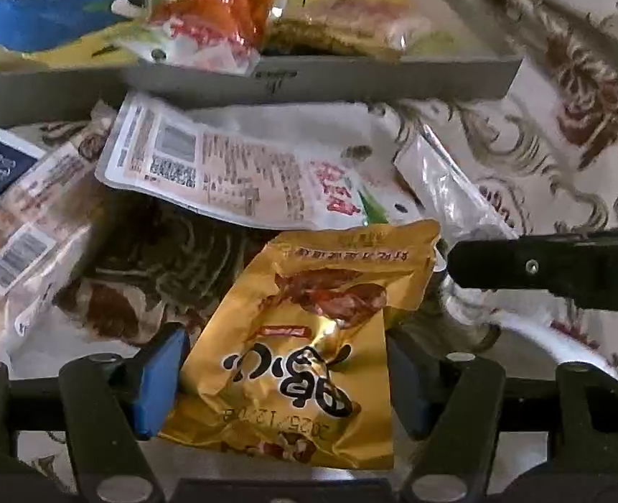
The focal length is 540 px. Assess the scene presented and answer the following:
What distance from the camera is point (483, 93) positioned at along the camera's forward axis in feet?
1.140

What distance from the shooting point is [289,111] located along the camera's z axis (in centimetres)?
29.7

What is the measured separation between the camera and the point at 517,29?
0.445 metres

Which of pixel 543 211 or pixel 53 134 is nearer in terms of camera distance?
pixel 53 134

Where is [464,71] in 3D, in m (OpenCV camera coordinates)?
(0.102, -0.115, 0.325)

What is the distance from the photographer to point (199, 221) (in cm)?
24.1

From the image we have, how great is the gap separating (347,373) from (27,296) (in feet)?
0.356

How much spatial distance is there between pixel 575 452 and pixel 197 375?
0.307ft

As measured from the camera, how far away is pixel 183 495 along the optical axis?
0.060 meters

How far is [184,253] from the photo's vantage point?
228 mm

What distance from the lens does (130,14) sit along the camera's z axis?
344mm

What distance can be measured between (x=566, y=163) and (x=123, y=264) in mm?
302

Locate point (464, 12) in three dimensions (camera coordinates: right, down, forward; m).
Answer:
(0.127, -0.189, 0.388)

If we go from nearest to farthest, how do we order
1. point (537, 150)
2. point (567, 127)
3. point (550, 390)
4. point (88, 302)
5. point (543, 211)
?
point (550, 390), point (88, 302), point (543, 211), point (537, 150), point (567, 127)

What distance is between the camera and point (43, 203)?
0.185 m

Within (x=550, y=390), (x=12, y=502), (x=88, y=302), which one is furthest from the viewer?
(x=88, y=302)

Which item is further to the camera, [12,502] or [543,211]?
[543,211]

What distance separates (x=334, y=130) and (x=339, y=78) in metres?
0.030

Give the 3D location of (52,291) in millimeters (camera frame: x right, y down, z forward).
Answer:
(-94, 16, 182)

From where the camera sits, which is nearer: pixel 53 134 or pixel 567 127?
pixel 53 134

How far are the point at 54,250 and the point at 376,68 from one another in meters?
0.208

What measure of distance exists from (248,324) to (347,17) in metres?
0.224

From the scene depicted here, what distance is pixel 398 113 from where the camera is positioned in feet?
1.043
